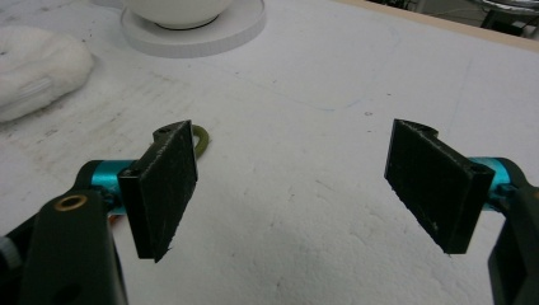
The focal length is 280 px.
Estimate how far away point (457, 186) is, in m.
0.074
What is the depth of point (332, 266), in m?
0.148
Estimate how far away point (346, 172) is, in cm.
18.7
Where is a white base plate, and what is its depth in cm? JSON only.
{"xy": [238, 24], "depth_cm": 29.7}
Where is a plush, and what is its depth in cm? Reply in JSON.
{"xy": [46, 59], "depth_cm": 23.9}
